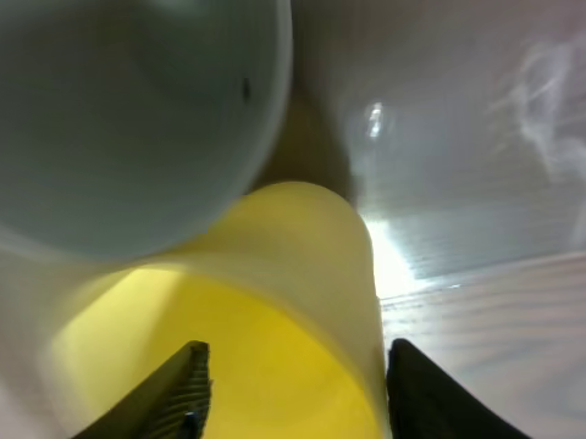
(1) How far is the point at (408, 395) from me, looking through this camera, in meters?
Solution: 0.076m.
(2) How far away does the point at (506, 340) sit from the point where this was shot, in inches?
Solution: 7.9in.
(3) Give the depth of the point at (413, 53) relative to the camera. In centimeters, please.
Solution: 14.5cm.
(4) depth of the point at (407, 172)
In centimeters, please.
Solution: 16.5cm.
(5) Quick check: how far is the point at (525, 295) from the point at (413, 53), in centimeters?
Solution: 12.6cm.
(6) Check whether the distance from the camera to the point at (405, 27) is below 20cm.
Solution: Yes.
